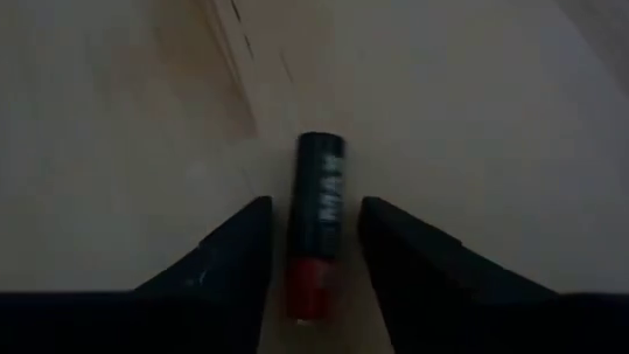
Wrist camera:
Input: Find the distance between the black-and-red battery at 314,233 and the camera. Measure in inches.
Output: 3.8 in
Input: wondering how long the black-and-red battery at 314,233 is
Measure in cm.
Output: 4.9 cm
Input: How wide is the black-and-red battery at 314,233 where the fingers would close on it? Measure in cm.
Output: 1.4 cm
